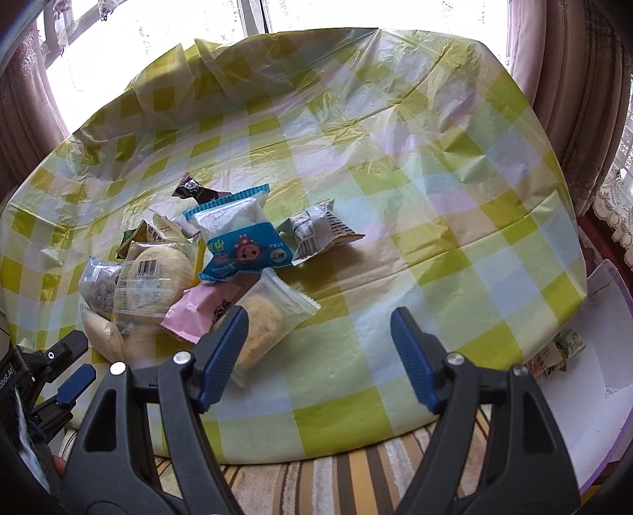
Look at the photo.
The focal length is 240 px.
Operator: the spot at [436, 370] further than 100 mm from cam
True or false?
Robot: false
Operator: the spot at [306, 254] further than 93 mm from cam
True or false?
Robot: true
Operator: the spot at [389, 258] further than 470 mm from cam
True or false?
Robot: false
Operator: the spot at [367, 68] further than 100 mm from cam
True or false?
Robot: true
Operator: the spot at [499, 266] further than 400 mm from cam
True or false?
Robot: false
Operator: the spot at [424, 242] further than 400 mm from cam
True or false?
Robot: false
